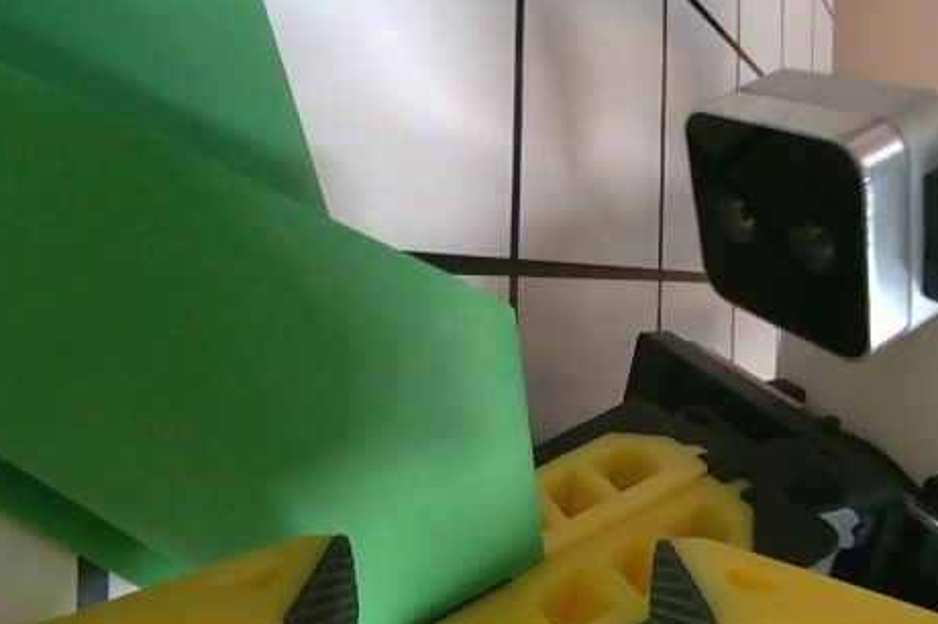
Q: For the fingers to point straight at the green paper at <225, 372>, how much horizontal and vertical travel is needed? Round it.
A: 3 cm to the left, then 2 cm up
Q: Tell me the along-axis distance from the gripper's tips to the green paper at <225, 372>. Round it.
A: 1 cm
